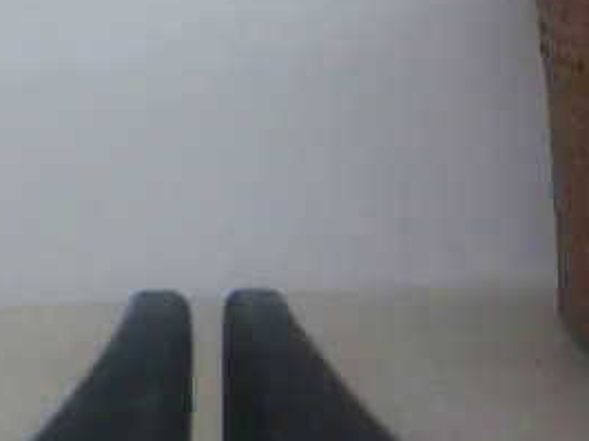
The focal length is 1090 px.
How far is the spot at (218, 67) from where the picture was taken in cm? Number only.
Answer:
65.0
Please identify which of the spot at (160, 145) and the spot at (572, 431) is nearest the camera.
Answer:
spot at (572, 431)
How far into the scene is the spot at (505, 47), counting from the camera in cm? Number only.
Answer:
65.6
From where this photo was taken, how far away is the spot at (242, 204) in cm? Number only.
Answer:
68.8
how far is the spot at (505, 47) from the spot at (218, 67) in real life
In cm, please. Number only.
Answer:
17.2
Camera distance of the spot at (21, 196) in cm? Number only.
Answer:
67.6
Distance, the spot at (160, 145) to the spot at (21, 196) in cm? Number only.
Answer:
9.5
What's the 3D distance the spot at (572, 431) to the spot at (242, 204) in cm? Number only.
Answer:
23.7
